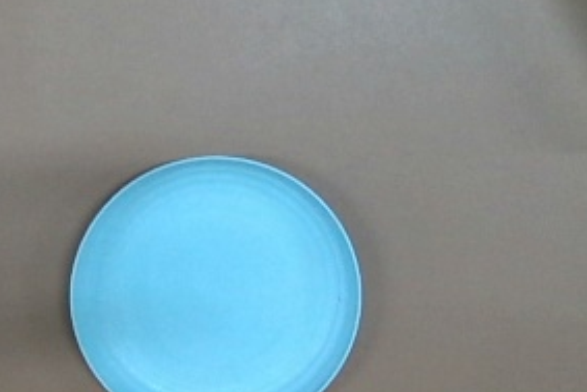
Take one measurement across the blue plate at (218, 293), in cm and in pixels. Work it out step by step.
Real size ≈ 20.5 cm
Edge pixels: (69, 296), (361, 296)
Size in the image = 361 - 69 = 292 px
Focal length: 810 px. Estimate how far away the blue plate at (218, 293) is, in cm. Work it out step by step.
Depth = focal length * real size / size in the image = 810 * 20.5 / 292 = 56.9 cm
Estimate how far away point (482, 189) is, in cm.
55.4
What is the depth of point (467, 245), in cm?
56.3
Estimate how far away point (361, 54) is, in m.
0.536
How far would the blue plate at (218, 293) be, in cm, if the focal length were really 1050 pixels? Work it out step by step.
Depth = focal length * real size / size in the image = 1050 * 20.5 / 292 = 73.7 cm
